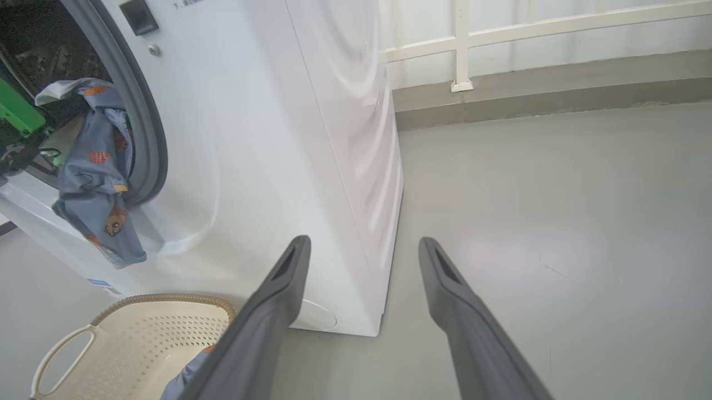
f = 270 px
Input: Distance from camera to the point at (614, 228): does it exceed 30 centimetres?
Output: Yes
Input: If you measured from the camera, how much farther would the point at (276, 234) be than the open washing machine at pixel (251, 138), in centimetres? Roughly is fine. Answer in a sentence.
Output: The front-to-back separation from the open washing machine at pixel (251, 138) back to the point at (276, 234) is 7 centimetres.
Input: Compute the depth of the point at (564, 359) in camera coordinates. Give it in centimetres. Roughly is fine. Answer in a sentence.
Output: As far as I can tell, the point at (564, 359) is 34 centimetres from the camera.
